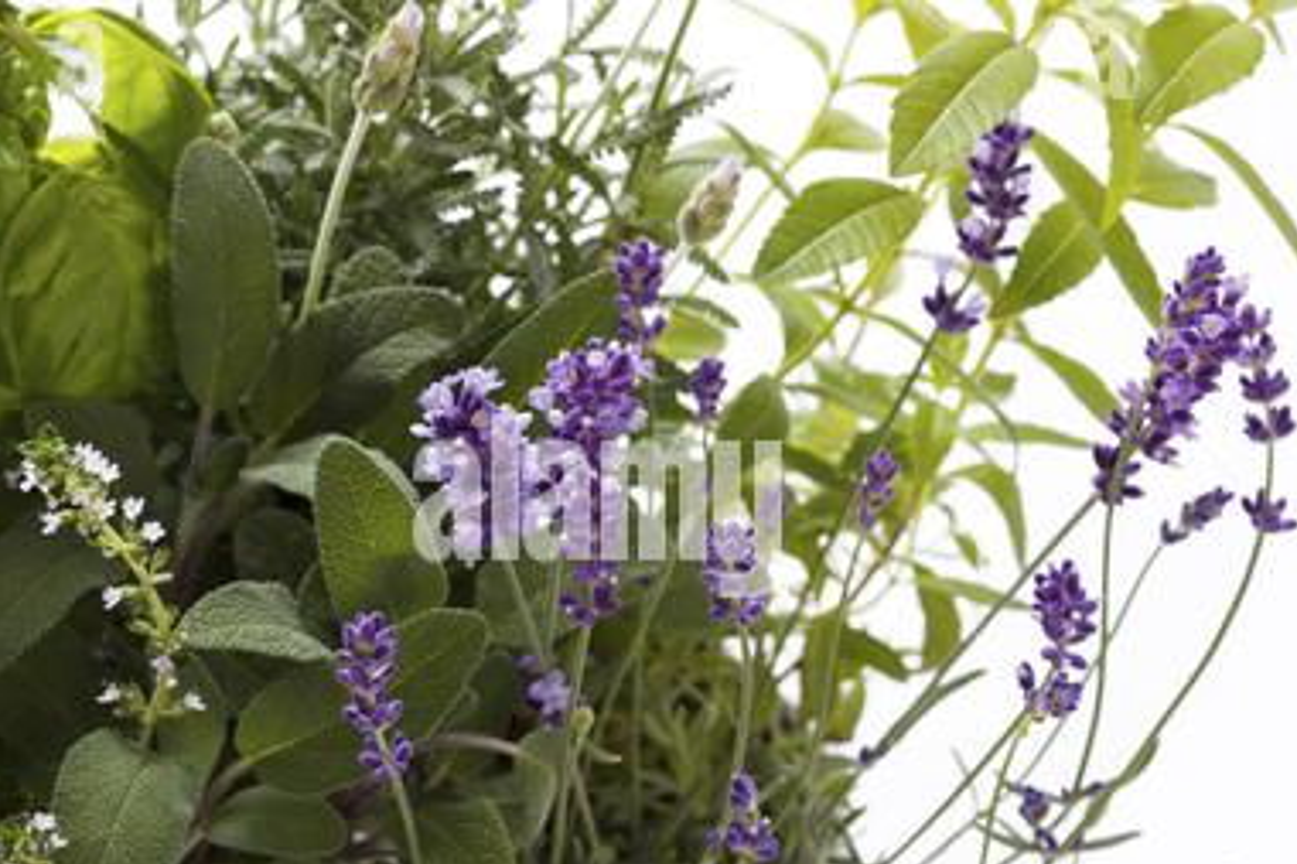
**Question:** Please tell me the depth of the purple lavender flower near x=1182, y=370 as seen from the camera. In inches, please.
**Answer:** Looks like 27.9 in.

**Question:** Let me know the depth of the flowering herb sprig near x=121, y=544. In inches, please.
**Answer:** That's 26.9 in.

**Question:** How far is the green leaf near x=220, y=274 from where the picture was taken, in inches?
**Answer:** The depth is 29.4 in.

**Question:** depth check: the surface at x=551, y=472 vs the surface at x=315, y=408, which is farther
**Answer:** I'd go with the surface at x=315, y=408.

**Question:** From where this photo was taken, how far away is the lavender flower spike near x=373, y=694, in inches?
**Answer:** About 26.4 in from the camera.

**Question:** how far away is the surface at x=250, y=134 from the camera in this shot
In inches, please.
**Answer:** Maybe 30.9 in.

**Question:** How far is the surface at x=380, y=230 from where the picture was taken, in inches?
**Answer:** 31.9 in from the camera.

